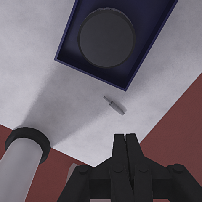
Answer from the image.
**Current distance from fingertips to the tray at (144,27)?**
262 millimeters.

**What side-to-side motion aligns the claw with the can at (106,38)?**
Left by 8 millimeters.

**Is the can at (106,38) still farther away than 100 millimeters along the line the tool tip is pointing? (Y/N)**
Y.

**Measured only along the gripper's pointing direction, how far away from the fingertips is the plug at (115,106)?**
250 millimeters.

